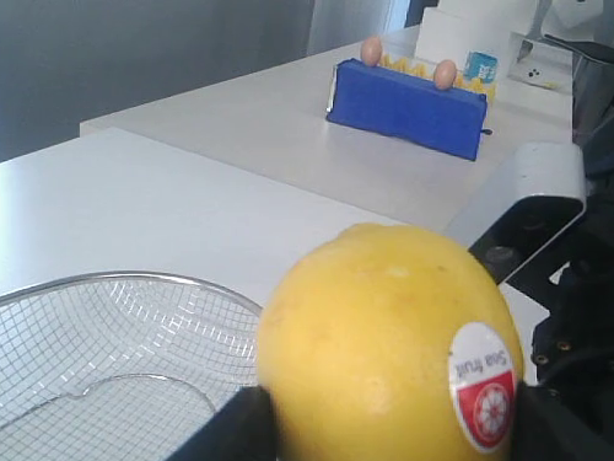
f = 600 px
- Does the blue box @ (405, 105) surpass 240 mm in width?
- No
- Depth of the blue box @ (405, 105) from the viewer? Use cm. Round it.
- The blue box @ (405, 105) sits about 109 cm away.
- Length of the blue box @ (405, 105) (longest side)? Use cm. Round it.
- around 28 cm
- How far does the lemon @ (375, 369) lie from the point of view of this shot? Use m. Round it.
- Approximately 0.10 m.
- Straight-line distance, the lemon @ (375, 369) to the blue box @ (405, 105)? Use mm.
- 1041 mm
